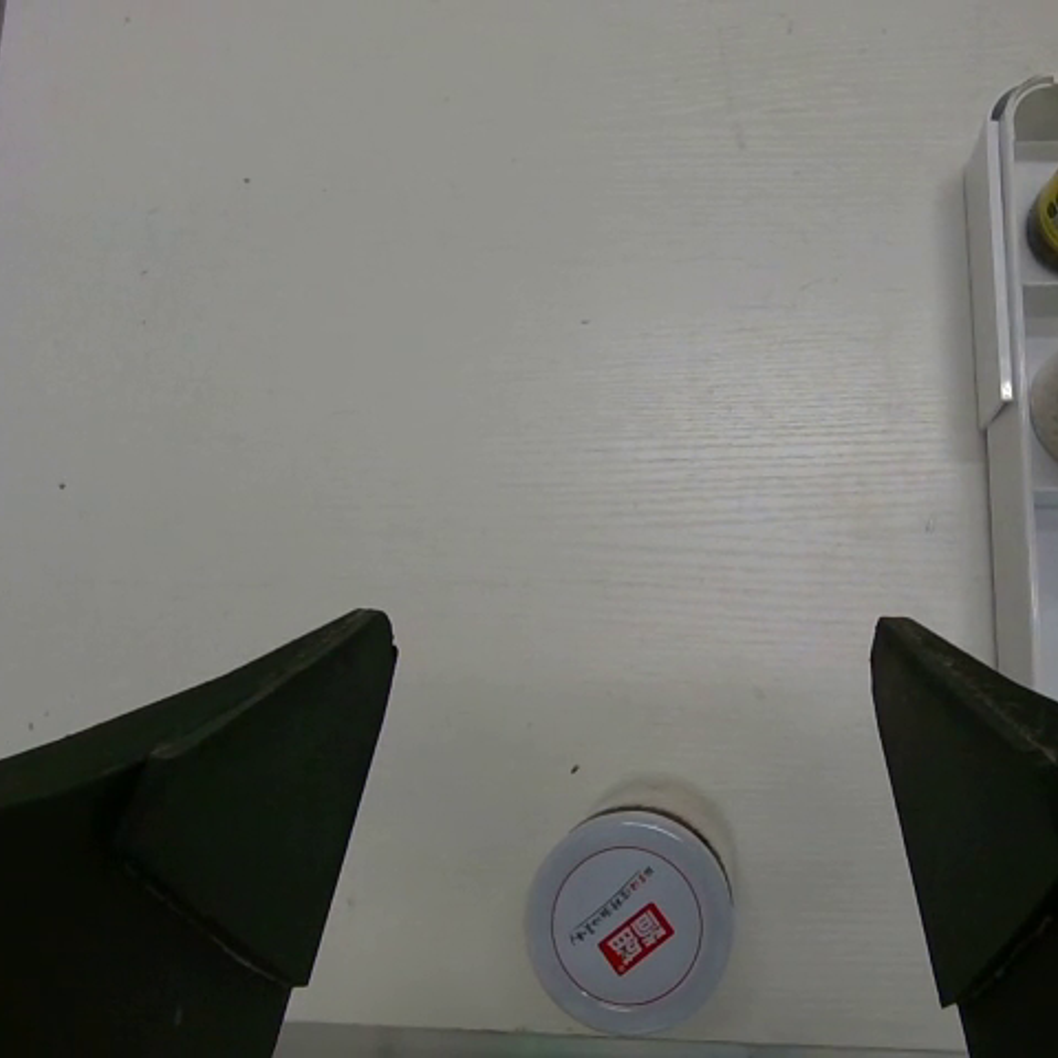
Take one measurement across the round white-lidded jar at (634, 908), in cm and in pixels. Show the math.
True size ≈ 6.0 cm
Opposite edges: (527, 908), (732, 908)
Apparent size = 732 − 527 = 205 px
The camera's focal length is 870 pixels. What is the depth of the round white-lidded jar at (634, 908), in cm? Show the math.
Distance from the camera = focal length × true size / apparent size = 870 × 6.0 / 205 = 25.5 cm
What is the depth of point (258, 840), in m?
0.10
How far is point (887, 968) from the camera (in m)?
0.33
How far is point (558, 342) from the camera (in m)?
0.38
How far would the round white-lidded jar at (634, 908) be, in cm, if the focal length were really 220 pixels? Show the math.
Distance from the camera = focal length × true size / apparent size = 220 × 6.0 / 205 = 6.4 cm
